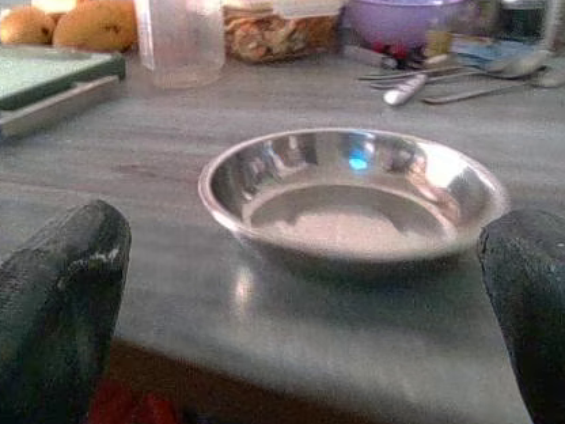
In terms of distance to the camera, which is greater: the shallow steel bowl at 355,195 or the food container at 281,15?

the food container

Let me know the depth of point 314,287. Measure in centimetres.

It's roughly 21.6 centimetres from the lens.

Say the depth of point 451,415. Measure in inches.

6.7 inches or so.

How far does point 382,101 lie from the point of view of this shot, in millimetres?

Around 438 millimetres.

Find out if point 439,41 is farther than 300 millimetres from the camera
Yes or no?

Yes

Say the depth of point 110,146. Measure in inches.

Estimated at 13.7 inches.

